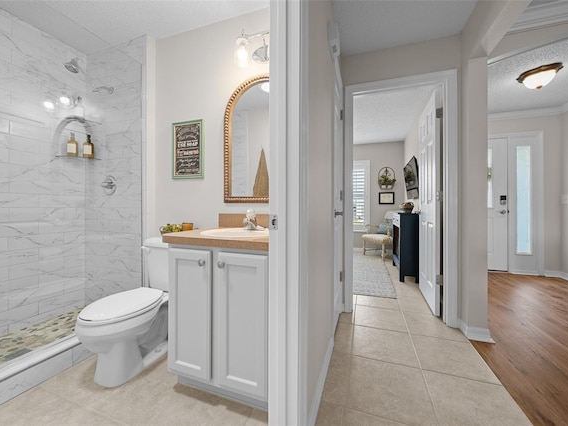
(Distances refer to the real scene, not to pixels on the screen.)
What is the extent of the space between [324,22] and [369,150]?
15.0 feet

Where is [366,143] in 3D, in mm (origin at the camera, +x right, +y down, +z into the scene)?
(1866, -1563, 5601)

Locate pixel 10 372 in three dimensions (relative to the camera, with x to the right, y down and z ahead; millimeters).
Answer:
(-1432, 837, 1319)

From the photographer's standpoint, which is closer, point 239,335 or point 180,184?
point 239,335

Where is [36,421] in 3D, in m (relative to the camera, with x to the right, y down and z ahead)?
(-1.16, 0.98, 1.18)

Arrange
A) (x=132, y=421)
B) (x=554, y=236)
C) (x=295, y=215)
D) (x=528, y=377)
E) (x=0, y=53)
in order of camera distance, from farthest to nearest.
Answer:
(x=554, y=236) > (x=0, y=53) > (x=528, y=377) > (x=132, y=421) > (x=295, y=215)

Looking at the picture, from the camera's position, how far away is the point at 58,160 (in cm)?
227

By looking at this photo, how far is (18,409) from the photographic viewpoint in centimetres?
124

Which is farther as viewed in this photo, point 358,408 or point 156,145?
point 156,145

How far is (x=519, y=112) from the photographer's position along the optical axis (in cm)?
356

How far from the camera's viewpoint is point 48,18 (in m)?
2.01

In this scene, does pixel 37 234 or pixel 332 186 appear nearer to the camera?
pixel 332 186

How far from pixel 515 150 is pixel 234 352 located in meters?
4.66

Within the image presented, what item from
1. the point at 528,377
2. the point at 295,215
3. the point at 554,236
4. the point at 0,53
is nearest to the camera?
the point at 295,215

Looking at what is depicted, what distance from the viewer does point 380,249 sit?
17.2ft

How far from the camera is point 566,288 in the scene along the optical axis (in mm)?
2955

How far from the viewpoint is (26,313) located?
2038mm

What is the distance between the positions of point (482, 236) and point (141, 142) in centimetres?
286

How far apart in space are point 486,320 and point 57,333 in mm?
3201

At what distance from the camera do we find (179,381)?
1.41 metres

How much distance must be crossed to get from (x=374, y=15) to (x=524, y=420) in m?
2.53

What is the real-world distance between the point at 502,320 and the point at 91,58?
4.43 metres

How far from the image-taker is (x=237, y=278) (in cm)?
117
